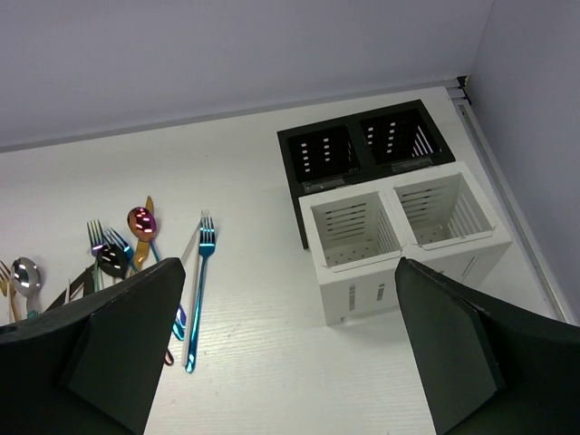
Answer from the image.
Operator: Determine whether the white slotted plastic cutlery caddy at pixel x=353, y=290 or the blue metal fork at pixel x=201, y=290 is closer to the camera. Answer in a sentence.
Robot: The nearer to the camera, of the white slotted plastic cutlery caddy at pixel x=353, y=290 and the blue metal fork at pixel x=201, y=290, is the white slotted plastic cutlery caddy.
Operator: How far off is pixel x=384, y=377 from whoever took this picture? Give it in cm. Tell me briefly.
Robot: Pixel x=384, y=377 lies at roughly 40.3 centimetres from the camera.
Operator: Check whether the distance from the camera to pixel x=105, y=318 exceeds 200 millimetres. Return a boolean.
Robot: false
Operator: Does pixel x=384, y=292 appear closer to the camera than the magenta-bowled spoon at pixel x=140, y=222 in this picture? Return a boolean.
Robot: true
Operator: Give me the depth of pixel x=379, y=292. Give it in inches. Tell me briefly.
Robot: The distance between the lens and pixel x=379, y=292 is 14.8 inches.
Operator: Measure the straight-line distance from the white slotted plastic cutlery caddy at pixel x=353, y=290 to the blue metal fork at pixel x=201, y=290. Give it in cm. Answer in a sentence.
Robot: The 3D distance between the white slotted plastic cutlery caddy at pixel x=353, y=290 and the blue metal fork at pixel x=201, y=290 comes to 22.8 centimetres.
